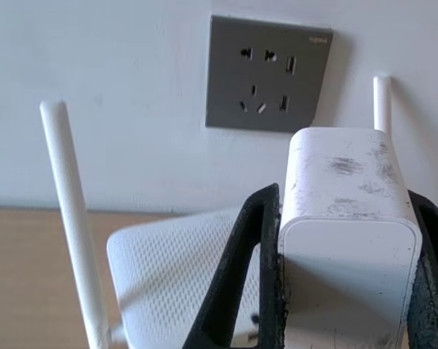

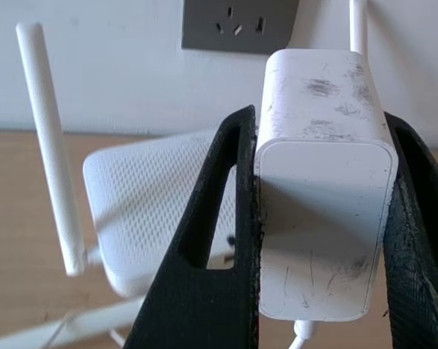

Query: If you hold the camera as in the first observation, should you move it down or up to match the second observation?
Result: Down.
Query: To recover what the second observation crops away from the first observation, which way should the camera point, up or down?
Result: Up.
